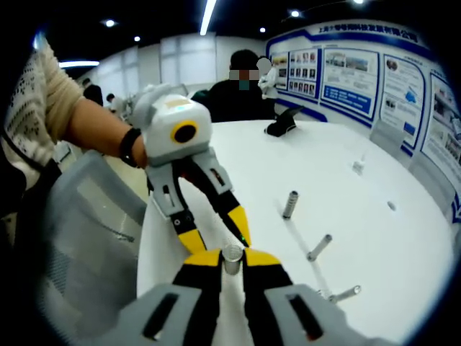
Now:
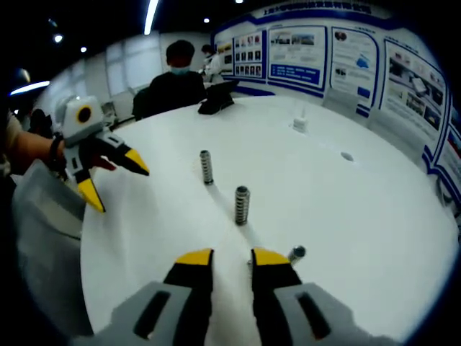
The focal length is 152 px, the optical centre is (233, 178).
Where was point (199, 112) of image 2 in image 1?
[267, 131]
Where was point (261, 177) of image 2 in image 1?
[328, 219]
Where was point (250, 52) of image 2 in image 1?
[305, 70]
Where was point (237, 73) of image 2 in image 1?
[290, 88]
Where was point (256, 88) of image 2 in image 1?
[308, 107]
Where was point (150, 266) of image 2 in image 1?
[230, 288]
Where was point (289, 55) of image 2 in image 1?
[343, 78]
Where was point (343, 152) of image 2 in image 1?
[390, 201]
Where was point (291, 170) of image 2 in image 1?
[350, 215]
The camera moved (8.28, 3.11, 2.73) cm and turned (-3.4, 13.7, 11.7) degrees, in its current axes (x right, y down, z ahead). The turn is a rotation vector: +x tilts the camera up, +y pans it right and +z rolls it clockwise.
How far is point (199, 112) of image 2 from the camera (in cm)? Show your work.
Same point in image 1: (267, 131)
Lens distortion: too large to triangulate
Depth by eye ≈ 54.0 cm
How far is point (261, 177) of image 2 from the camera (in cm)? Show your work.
Same point in image 1: (328, 219)
Lens distortion: too large to triangulate
Depth by eye ≈ 25.2 cm
